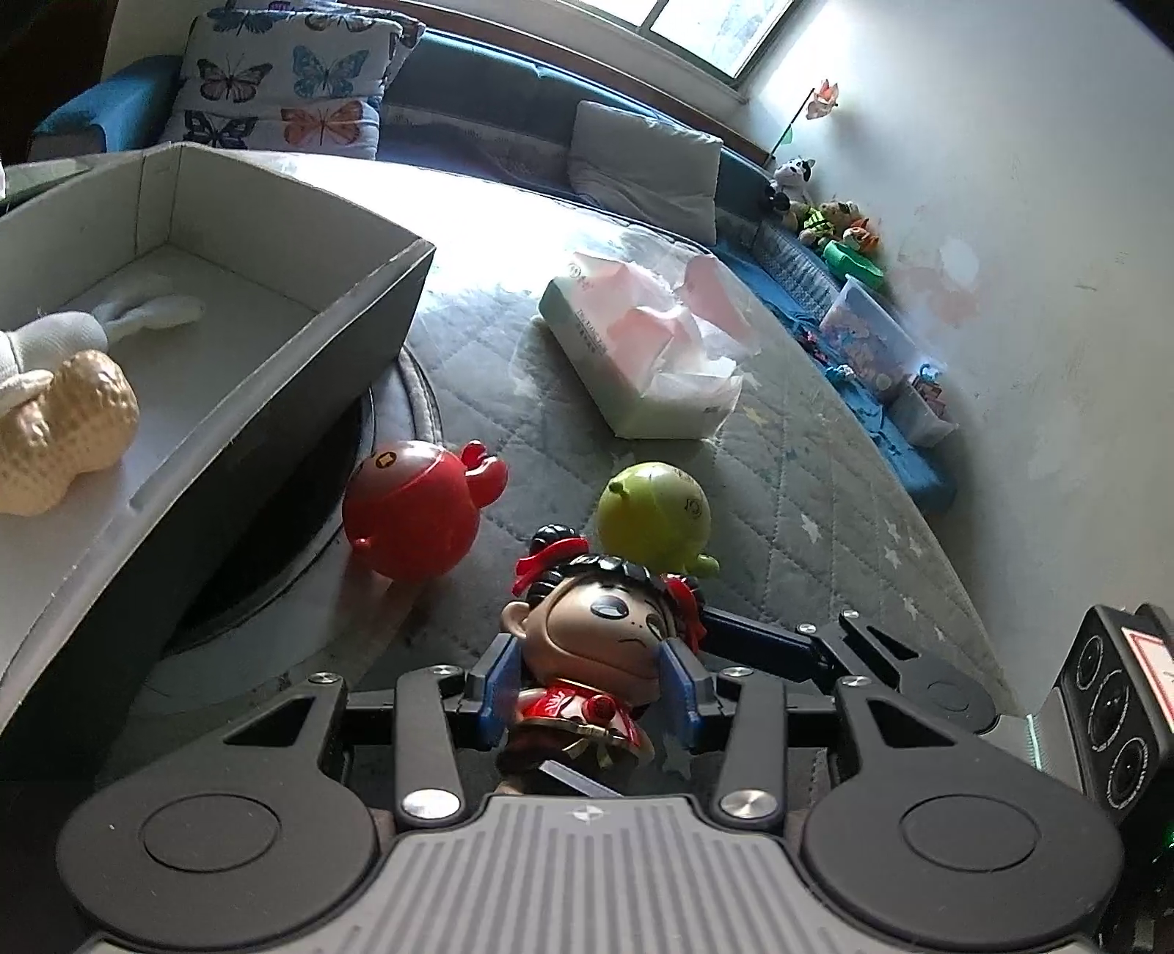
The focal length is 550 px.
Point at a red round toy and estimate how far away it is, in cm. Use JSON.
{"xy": [415, 514], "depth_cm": 16.5}
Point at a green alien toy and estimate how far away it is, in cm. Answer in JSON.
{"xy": [654, 511], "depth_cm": 21.9}
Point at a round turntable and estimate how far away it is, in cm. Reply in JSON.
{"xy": [412, 390], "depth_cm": 26.0}
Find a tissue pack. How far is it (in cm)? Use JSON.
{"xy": [639, 360], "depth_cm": 28.1}
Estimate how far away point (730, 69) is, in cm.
218.7
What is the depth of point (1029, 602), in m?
1.41
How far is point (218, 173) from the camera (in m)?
0.20
